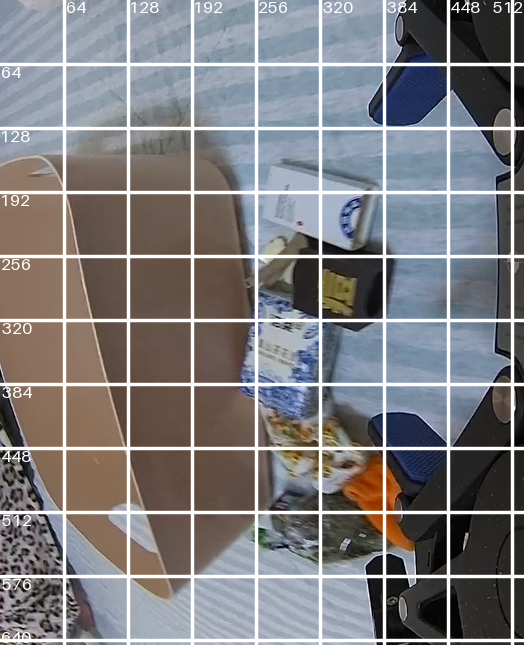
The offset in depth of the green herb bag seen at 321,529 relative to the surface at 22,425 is -3 inches.
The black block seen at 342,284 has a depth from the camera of 8 inches.
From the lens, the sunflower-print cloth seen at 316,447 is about 10 inches away.
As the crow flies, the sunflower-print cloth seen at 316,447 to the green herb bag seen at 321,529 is 2 inches.
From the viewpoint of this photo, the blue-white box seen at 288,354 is 10 inches away.
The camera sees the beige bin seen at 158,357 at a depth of 9 inches.
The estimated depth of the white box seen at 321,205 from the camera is 9 inches.
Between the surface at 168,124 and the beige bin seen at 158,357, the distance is 7 inches.
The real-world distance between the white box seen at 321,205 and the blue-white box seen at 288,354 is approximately 3 inches.
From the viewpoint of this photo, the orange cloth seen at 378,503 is 10 inches away.
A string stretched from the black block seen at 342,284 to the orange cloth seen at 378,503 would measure 5 inches.
